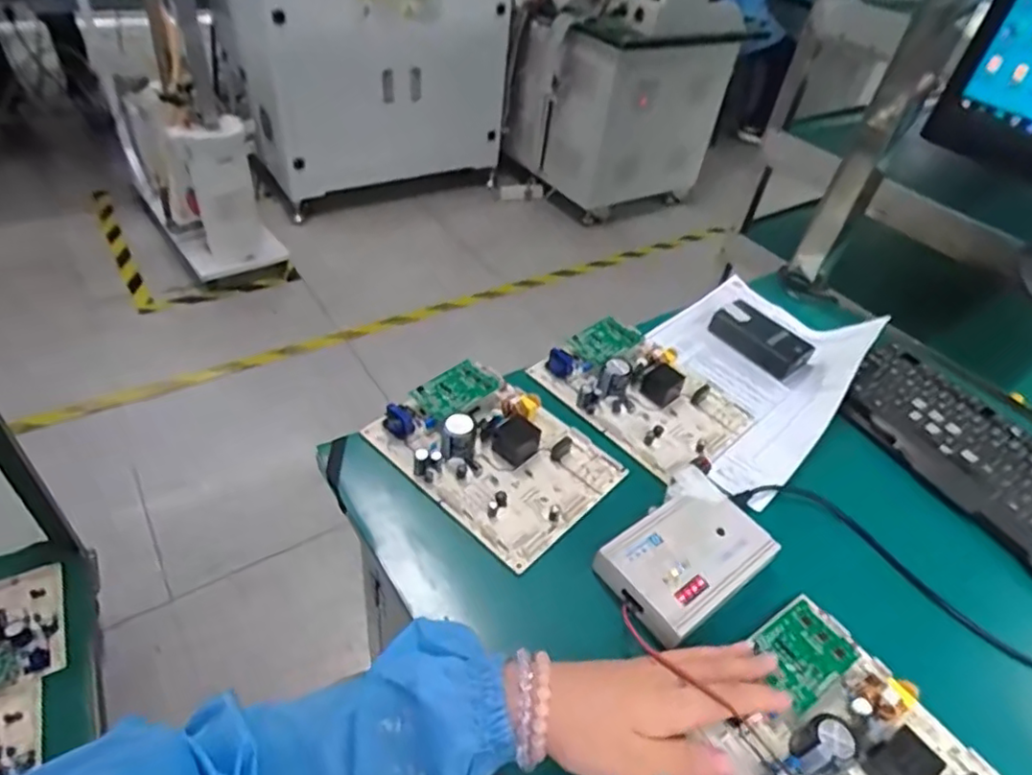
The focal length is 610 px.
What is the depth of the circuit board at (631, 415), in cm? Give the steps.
Edges: (570, 339), (718, 454)
Actual span ≈ 18.4 cm
Apparent span = √((718 − 570)² + (454 − 339)²) = 187 px
Depth = focal length × actual span / apparent span = 610 × 18.4 / 187 = 60.0 cm
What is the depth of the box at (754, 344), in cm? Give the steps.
Edges: (717, 311), (802, 366)
Actual span ≈ 11.3 cm
Apparent span = √((802 − 717)² + (366 − 311)²) = 101 px
Depth = focal length × actual span / apparent span = 610 × 11.3 / 101 = 68.2 cm
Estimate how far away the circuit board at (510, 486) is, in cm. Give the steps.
Edges: (416, 388), (572, 527)
Actual span ≈ 17.9 cm
Apparent span = √((572 − 416)² + (527 − 388)²) = 209 px
Depth = focal length × actual span / apparent span = 610 × 17.9 / 209 = 52.2 cm
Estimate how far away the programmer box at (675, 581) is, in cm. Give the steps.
Edges: (638, 620), (751, 517)
Actual span ≈ 11.5 cm
Apparent span = √((751 − 638)² + (620 − 517)²) = 153 px
Depth = focal length × actual span / apparent span = 610 × 11.5 / 153 = 45.8 cm
